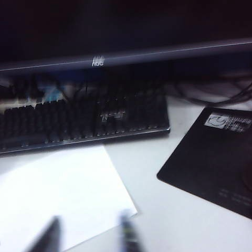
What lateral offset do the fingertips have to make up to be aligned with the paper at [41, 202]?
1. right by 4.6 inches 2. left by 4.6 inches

2

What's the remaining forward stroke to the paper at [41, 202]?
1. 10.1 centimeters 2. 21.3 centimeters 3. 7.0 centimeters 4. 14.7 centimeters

2

